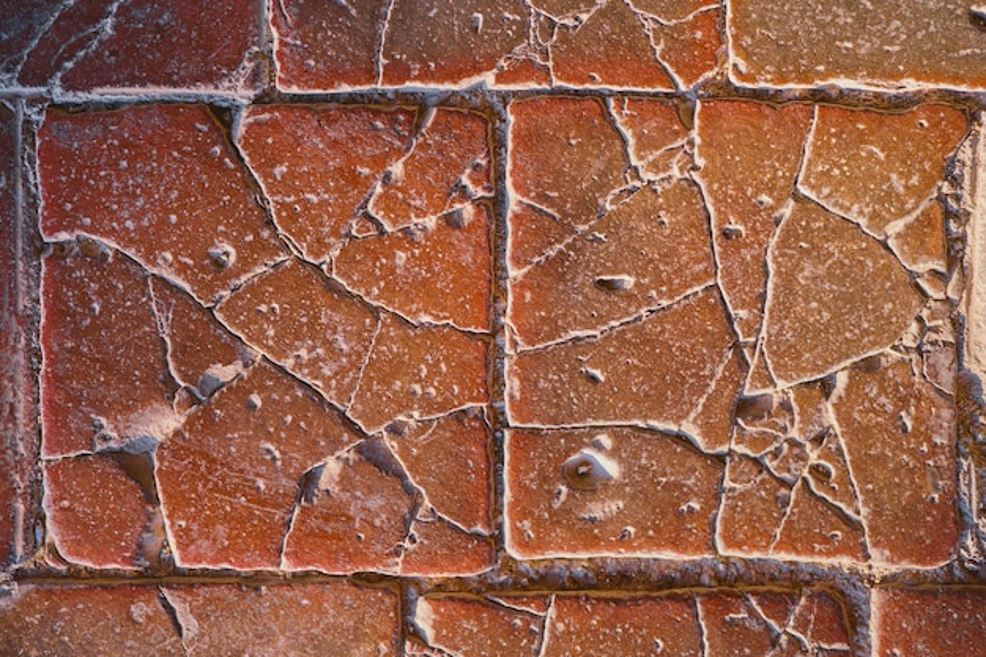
Confirm or deny: the broken tile fragment @ (155, 193) is wider than 9 cm.
1) No
2) Yes
-> 1) No
How long is the broken tile fragment @ (155, 193)?
1) 3.2 cm
2) 12.0 cm
3) 6.2 cm
4) 1.6 cm
-> 2) 12.0 cm
i need the depth for the broken tile fragment @ (155, 193)
1) 11.7 cm
2) 21.1 cm
3) 37.8 cm
4) 67.7 cm
-> 3) 37.8 cm
